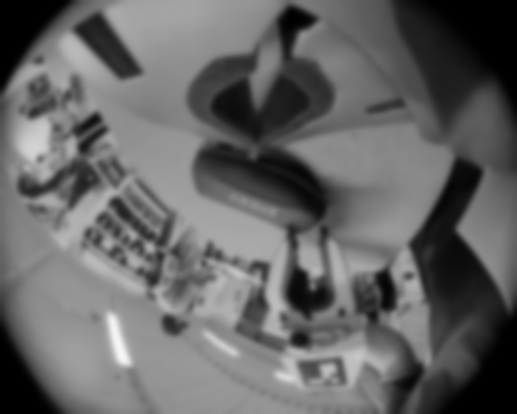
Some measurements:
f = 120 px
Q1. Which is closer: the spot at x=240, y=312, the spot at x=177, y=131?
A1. The spot at x=177, y=131

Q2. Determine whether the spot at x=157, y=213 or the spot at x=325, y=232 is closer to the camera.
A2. The spot at x=325, y=232

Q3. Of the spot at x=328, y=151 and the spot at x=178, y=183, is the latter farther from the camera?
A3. Yep

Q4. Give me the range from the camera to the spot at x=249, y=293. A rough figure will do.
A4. 182 inches

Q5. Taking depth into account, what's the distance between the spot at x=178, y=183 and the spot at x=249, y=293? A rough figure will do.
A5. 227 inches

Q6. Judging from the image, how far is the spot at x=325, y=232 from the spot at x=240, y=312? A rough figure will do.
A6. 226 inches

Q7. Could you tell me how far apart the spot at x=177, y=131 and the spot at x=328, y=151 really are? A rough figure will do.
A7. 8 inches

